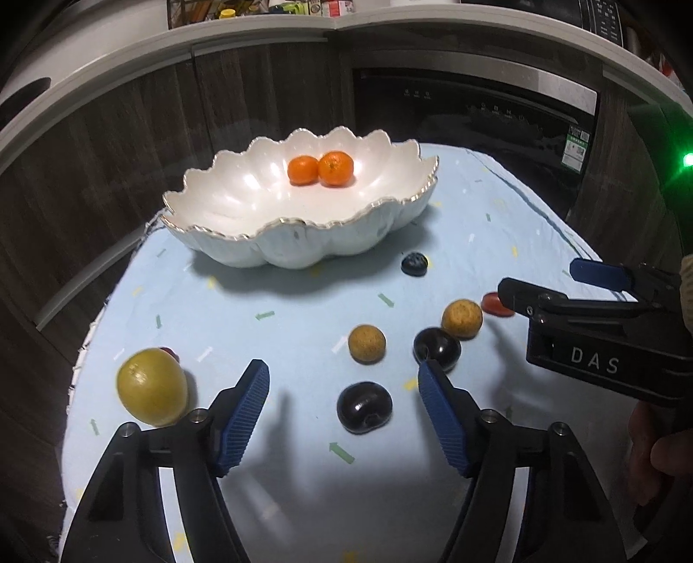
(1) What is the distance between the bowl at pixel (x=243, y=225) and point (x=300, y=211), measured point to point (m)?
Solution: 0.066 meters
(2) farther from camera: point (x=181, y=120) or the bowl at pixel (x=243, y=225)?
Solution: Point (x=181, y=120)
(3) How far away does the dark plum at pixel (x=365, y=407) sit from the point where this was shot (m)?
Solution: 0.121 meters
